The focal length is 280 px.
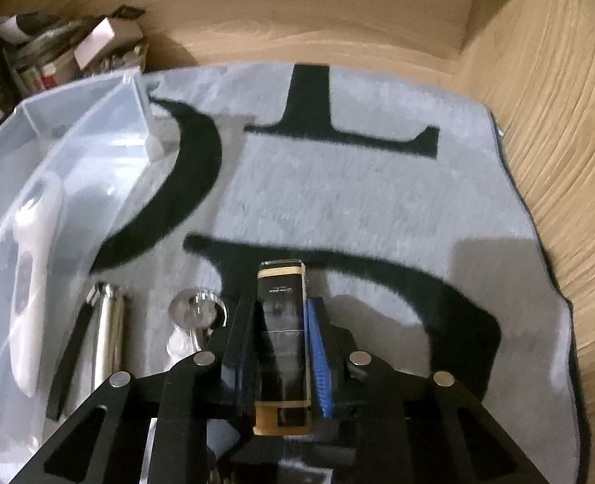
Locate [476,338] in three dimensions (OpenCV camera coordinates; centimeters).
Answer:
(10.1, 5.3, 12.4)

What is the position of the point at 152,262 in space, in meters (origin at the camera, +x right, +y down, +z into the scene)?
(-0.085, 0.012, 0.146)

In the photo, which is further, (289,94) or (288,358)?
(289,94)

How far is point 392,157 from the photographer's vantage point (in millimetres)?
203

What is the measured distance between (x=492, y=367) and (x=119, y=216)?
0.253 metres

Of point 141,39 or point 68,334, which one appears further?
point 141,39

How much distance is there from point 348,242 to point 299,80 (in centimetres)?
20.4

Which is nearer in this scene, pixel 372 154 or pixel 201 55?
pixel 372 154

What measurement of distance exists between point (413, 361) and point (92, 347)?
17.1cm

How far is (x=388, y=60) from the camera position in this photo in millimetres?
295

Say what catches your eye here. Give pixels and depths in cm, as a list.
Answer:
- shiny key (195, 314): 13.0 cm
- silver metal tube (108, 332): 11.1 cm
- grey mat (375, 194): 17.9 cm
- black strip (69, 359): 10.6 cm

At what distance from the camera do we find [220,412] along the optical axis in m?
0.062

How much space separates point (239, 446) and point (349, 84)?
12.33 inches

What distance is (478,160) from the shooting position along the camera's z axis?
0.207 meters

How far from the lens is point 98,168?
0.186m

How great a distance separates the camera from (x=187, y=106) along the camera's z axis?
0.236m

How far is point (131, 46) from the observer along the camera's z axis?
24.8cm

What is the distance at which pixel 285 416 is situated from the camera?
85 millimetres
